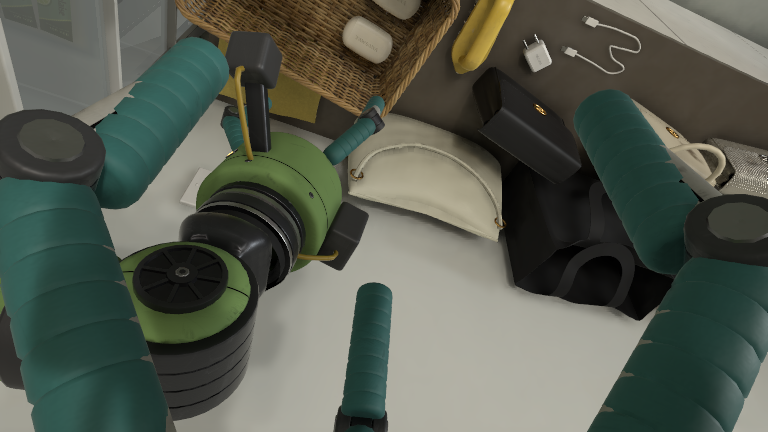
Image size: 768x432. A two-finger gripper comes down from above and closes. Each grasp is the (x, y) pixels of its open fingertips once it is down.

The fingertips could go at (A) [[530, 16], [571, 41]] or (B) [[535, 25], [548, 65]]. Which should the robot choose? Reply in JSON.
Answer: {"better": "B", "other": "misses"}

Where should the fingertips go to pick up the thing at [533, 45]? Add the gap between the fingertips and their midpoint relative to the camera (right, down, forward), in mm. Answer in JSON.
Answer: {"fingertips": [[515, 36], [554, 61]], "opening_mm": 88, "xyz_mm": [265, -292, 758]}

